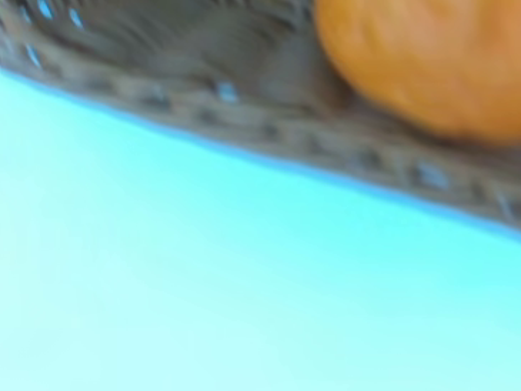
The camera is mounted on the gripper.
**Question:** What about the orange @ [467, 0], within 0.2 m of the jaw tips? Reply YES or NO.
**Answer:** YES

